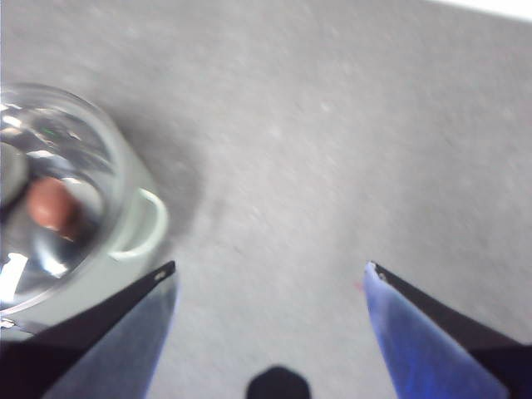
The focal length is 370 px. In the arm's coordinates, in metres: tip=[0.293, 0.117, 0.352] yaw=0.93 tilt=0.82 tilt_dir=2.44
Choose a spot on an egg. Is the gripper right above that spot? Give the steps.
Egg: pixel (50, 204)
Going straight down, the gripper lands at: (250, 345)
Offset right in the image ≈ -0.220 m
Offset up in the image ≈ 0.129 m
Image right, in the arm's axes = (cos(yaw), sin(yaw)) = (cos(0.93), sin(0.93)) = (0.598, 0.802)
Image up, in the arm's axes = (-sin(yaw), cos(yaw)) = (-0.802, 0.598)
Move = offset right × image right + offset up × image up = -0.220 × (0.598, 0.802) + 0.129 × (-0.802, 0.598) = (-0.235, -0.099) m
Target = tip + move = (0.293, 0.117) + (-0.235, -0.099) = (0.058, 0.018) m
Length of the move = √((-0.235)² + (-0.099)²) = 0.255 m
Lined up (within 0.02 m)? 0.255 ≥ 0.02, so no
